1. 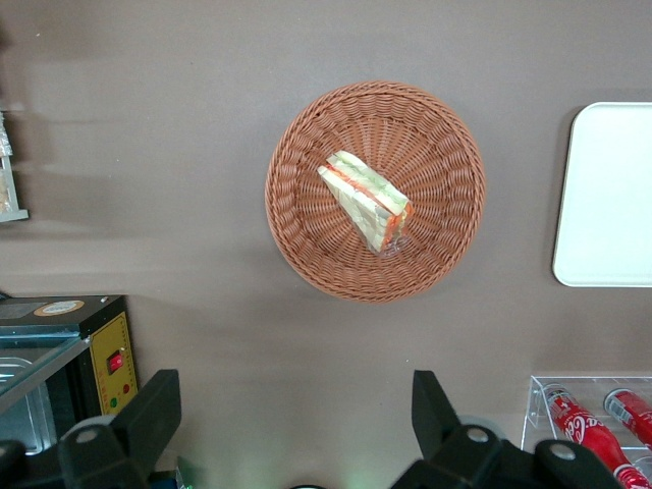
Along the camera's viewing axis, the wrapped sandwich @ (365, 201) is 47.7 cm out.
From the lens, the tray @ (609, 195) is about 57.4 cm away.
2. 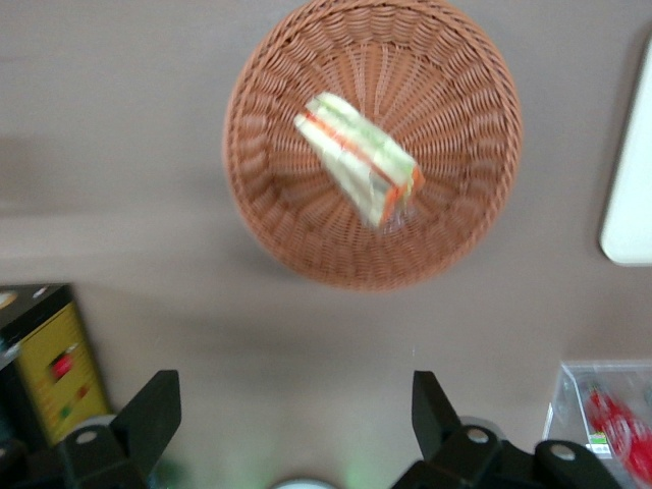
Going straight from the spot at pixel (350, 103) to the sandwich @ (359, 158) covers 10.4 cm.
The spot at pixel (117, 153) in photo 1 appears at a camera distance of 57.4 cm.
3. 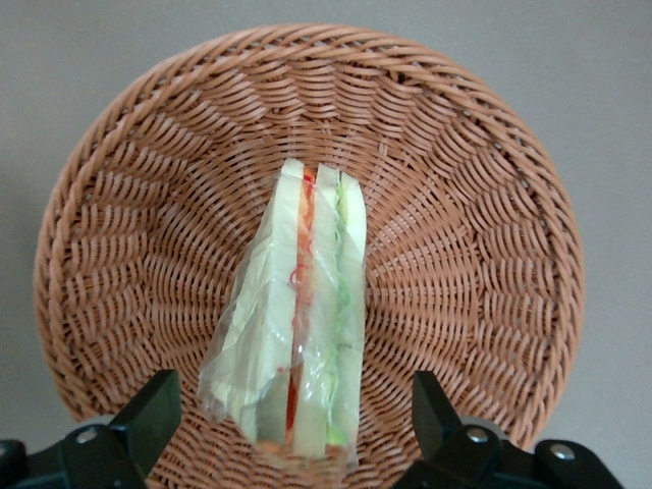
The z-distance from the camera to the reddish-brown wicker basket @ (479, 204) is 23.2 cm.
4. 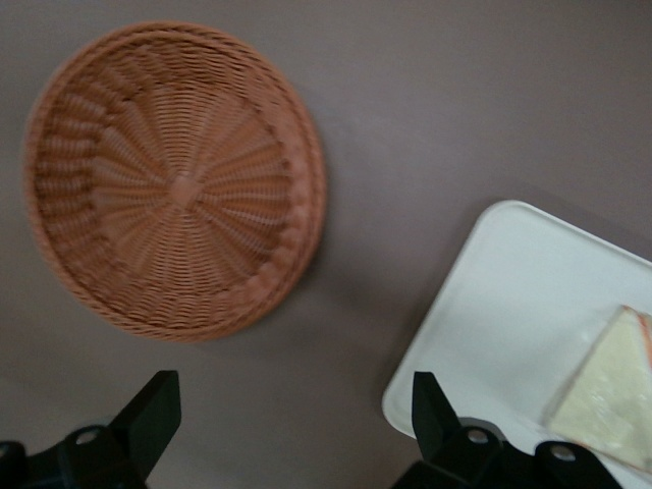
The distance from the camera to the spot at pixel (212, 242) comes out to 41.2 cm.
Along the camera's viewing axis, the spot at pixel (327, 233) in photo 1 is 58.3 cm out.
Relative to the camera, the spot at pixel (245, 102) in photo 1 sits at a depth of 55.6 cm.
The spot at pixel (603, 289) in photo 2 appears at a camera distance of 49.7 cm.
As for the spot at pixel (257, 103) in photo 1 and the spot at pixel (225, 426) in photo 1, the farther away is the spot at pixel (225, 426) in photo 1.
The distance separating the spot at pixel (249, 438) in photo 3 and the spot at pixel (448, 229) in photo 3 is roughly 16.7 cm.
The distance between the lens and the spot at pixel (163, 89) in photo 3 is 19.2 cm.
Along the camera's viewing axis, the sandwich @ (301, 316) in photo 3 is 16.2 cm out.
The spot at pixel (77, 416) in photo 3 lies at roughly 22.0 cm from the camera.
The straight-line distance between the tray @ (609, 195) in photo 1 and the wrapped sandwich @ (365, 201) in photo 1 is 38.0 cm.
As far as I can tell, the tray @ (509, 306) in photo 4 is 39.4 cm from the camera.
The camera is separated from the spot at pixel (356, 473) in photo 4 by 44.0 cm.
